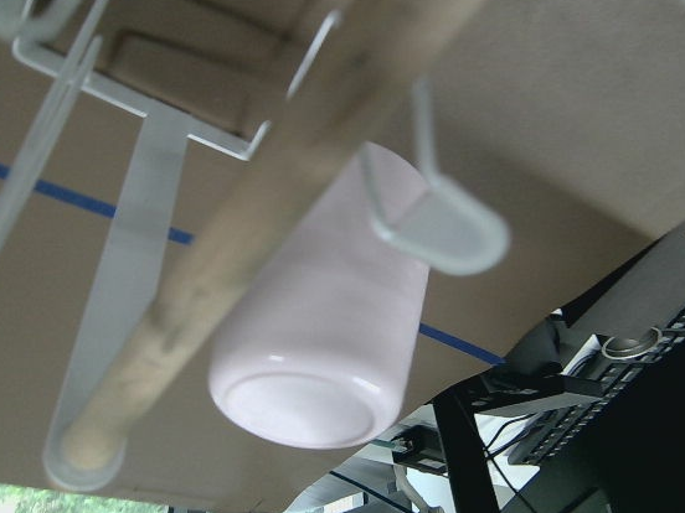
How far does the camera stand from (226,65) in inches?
10.25

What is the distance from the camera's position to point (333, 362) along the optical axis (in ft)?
0.49

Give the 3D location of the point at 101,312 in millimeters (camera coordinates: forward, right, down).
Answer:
(189, -78, 18)

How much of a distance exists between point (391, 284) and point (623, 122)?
204 millimetres

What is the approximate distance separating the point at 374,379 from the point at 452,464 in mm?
444

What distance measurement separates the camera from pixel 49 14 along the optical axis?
0.24 metres

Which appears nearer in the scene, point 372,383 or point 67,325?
point 372,383

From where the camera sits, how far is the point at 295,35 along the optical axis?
0.827 ft

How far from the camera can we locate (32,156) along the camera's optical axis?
16.7 centimetres

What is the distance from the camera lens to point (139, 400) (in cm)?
13.1

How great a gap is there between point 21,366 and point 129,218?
26.7 centimetres

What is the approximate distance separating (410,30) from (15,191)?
12.8 cm

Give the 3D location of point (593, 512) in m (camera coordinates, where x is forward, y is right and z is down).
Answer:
(0.476, 0.212, 0.216)

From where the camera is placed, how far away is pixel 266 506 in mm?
653

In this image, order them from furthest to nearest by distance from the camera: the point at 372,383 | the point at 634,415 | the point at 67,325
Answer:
the point at 634,415 > the point at 67,325 > the point at 372,383

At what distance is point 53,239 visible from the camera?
33.1cm

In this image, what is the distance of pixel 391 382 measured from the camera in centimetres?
16.1

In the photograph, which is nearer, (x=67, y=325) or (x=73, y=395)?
(x=73, y=395)

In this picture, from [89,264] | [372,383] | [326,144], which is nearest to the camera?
[326,144]

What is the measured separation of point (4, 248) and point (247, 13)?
0.20 meters

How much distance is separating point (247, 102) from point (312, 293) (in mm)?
150

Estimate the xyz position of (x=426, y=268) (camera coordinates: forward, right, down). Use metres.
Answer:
(0.189, 0.028, 0.004)

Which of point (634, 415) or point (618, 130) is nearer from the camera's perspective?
point (618, 130)
